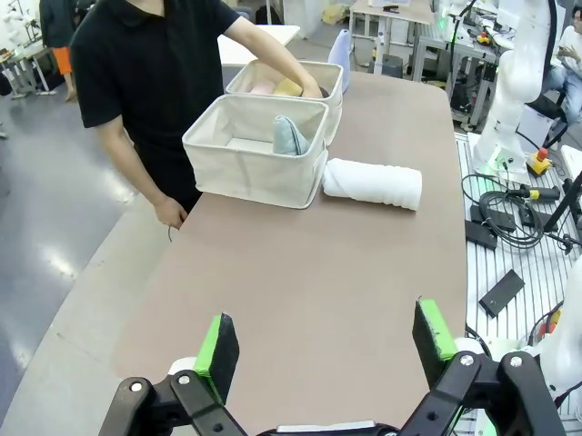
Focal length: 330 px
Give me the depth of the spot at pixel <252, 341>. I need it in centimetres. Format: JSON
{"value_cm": 52}

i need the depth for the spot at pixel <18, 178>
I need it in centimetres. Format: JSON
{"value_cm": 227}

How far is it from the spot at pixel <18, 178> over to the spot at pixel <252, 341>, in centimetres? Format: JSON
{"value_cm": 303}

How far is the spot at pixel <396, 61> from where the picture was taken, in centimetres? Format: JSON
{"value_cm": 222}

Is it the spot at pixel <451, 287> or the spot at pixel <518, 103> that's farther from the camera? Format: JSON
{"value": "spot at pixel <518, 103>"}

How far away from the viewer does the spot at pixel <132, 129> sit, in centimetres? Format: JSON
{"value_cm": 78}

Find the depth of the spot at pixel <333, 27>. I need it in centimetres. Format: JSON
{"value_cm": 381}

